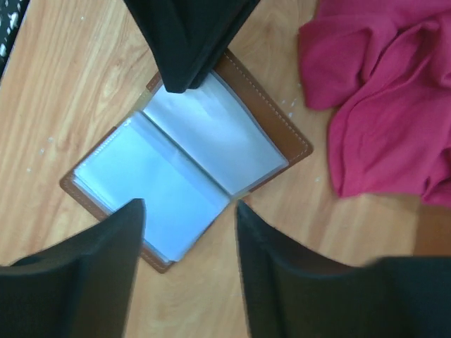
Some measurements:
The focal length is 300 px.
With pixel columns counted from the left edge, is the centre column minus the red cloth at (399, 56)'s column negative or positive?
Negative

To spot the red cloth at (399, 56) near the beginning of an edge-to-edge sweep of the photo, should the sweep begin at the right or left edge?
Right

